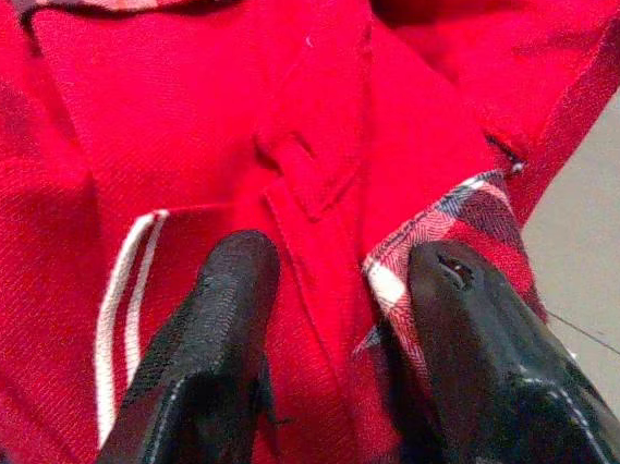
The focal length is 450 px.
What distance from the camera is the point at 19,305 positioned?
0.268ft

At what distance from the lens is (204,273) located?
8.7 cm

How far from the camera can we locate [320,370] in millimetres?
97

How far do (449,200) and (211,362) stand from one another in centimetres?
7.1

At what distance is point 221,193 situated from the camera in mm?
110

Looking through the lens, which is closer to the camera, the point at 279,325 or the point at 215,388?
the point at 215,388

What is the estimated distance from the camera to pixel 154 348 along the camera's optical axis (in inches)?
2.69

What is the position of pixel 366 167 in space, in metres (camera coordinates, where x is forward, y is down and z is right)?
(0.112, -0.017, 0.014)

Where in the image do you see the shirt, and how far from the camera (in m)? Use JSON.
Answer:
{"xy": [172, 123], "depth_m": 0.107}

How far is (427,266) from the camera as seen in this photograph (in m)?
0.092

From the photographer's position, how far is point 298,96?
116 millimetres

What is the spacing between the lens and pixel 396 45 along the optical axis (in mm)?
126

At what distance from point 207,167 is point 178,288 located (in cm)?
3.0

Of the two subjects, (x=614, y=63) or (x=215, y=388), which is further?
(x=614, y=63)

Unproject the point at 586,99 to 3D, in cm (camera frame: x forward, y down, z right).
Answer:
(11.7, -3.6, 7.5)

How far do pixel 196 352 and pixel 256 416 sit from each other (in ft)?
0.086

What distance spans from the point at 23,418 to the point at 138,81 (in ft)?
0.266
